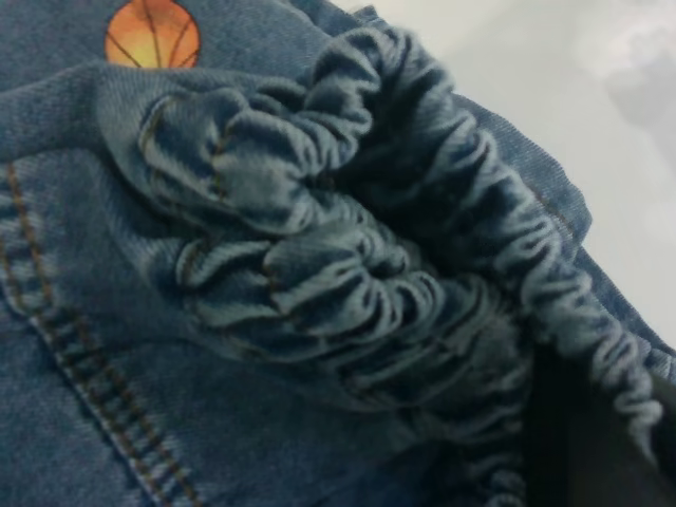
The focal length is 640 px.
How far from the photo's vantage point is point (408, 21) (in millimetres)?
254

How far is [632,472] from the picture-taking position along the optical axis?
8.8 centimetres

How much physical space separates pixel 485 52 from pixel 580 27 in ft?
0.163

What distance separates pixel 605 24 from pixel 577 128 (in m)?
0.055

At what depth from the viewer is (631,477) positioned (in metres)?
0.086

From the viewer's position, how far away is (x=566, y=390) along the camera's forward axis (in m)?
0.110

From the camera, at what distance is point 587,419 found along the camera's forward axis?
101mm

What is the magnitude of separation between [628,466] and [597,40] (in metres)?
0.233

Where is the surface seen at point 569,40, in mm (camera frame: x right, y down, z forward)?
(94, -92, 273)

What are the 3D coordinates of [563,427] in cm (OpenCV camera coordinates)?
(3.4, 2.6, 10.1)

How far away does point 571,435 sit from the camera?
0.319ft

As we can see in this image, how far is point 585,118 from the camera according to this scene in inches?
10.42

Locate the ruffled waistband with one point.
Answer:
(350, 264)

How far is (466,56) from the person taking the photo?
0.256 metres
